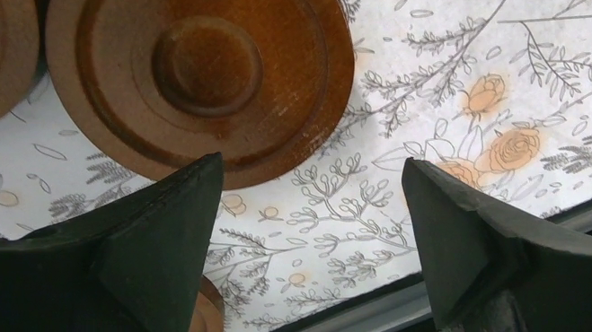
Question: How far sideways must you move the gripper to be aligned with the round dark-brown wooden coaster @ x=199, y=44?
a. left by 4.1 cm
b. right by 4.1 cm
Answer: a.

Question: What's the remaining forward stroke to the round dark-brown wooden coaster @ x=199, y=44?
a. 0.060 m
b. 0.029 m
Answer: b.

